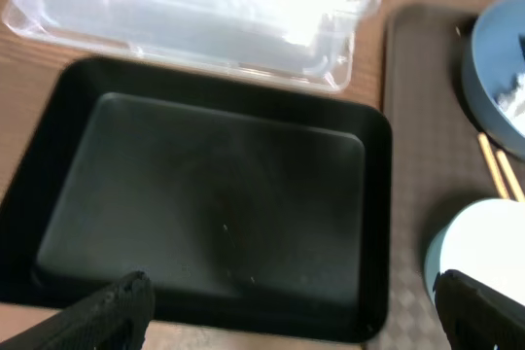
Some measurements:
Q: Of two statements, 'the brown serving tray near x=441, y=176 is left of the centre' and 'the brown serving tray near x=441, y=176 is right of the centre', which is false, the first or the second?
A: The first.
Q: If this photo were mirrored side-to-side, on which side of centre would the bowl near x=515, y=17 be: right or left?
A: Left.
